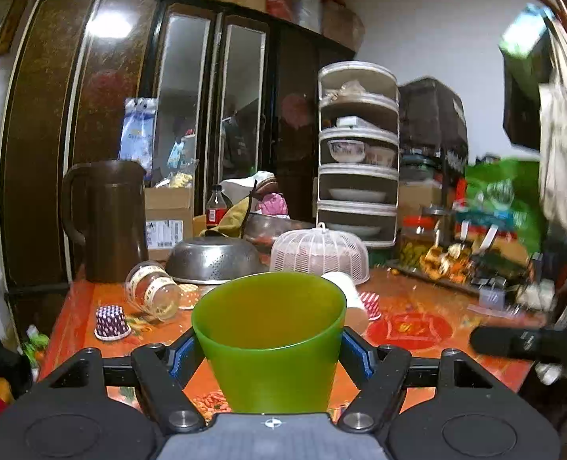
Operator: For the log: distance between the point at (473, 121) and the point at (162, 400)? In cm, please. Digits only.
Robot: 153.2
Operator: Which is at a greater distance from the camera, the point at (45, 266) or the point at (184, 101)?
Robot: point at (184, 101)
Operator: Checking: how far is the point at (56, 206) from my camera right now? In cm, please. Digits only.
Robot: 88.9
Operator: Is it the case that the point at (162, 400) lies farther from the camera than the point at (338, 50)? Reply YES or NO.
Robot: NO
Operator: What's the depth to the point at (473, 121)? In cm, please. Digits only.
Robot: 112.6
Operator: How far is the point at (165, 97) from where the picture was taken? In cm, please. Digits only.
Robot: 110.6
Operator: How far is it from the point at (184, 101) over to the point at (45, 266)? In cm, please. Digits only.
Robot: 90.1
